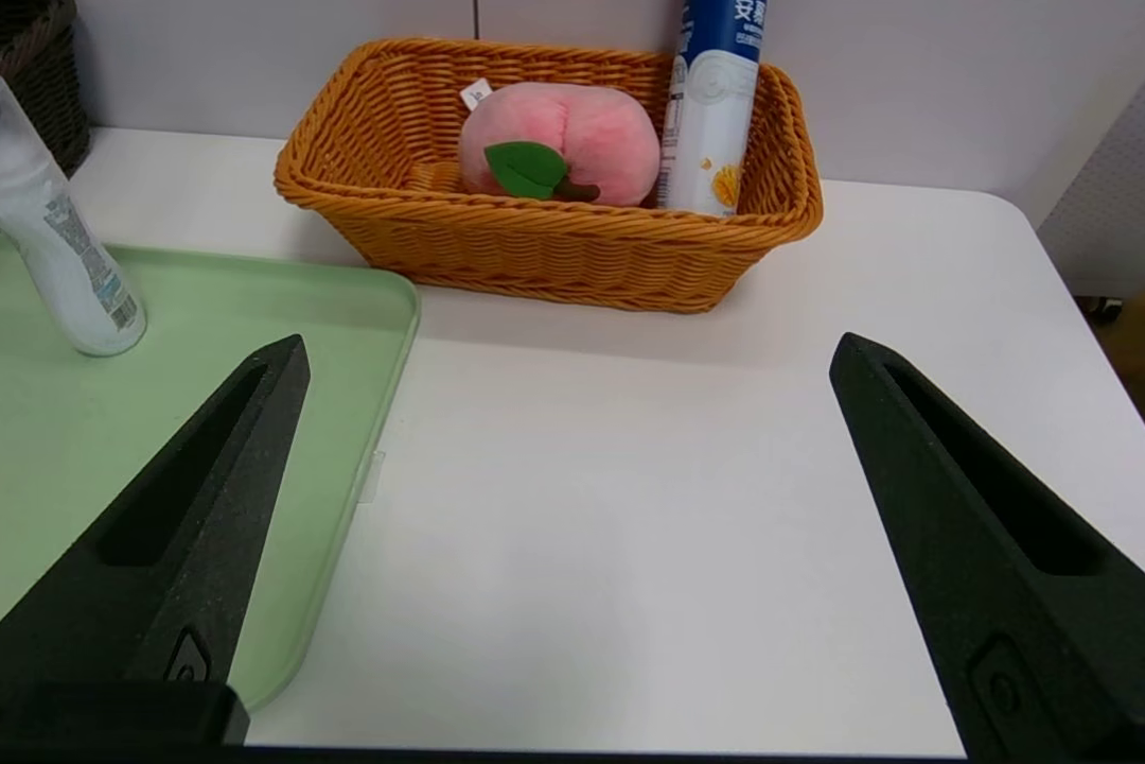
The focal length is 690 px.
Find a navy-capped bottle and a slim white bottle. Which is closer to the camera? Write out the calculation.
Navy-capped bottle: pixel (709, 118), depth ~ 39.3 cm
Slim white bottle: pixel (48, 244), depth ~ 34.1 cm
Comparison: 34.1 < 39.3
Answer: slim white bottle
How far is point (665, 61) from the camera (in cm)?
45.8
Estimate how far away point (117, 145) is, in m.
0.560
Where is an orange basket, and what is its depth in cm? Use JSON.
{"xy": [545, 255], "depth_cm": 38.4}
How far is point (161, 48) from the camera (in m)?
0.519
